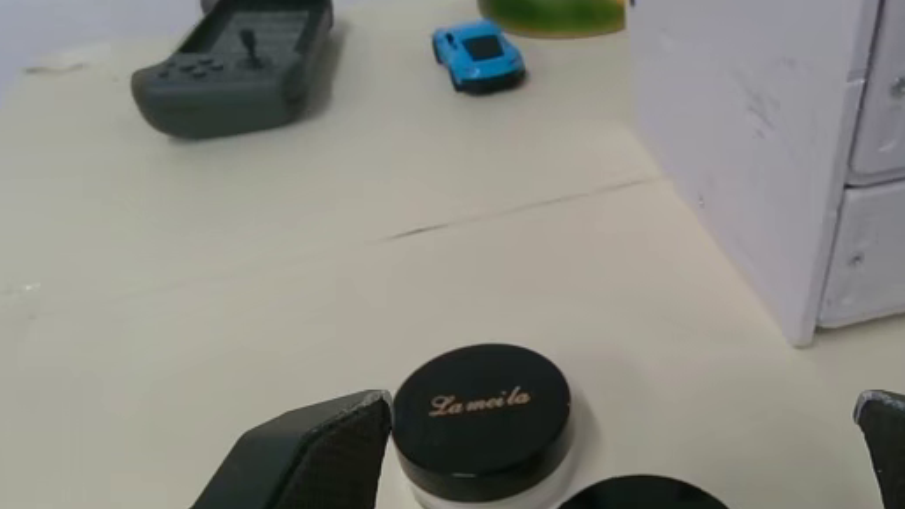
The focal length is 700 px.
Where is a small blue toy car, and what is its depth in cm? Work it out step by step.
Position in the image: (477, 53)
Edges: (441, 64), (517, 49)
Apparent size = sqrt((517 - 441)^2 + (64 - 49)^2) = 77 px
True size: about 4.9 cm
Depth = focal length * true size / apparent size = 700 * 4.9 / 77 = 44.5 cm
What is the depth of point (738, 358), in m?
0.24
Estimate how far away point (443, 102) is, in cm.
42.4
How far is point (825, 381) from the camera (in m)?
0.23
